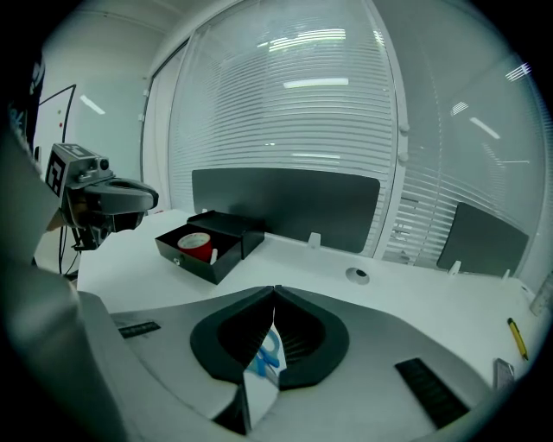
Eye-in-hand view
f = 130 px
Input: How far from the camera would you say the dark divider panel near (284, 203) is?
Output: ~43.2cm
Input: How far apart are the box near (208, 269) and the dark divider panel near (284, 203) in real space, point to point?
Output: ~29.9cm
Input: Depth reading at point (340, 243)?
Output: ~39.3cm
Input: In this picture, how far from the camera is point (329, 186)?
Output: ~35.9cm
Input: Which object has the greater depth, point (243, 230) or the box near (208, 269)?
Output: point (243, 230)
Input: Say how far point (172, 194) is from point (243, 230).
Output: ~83.9cm
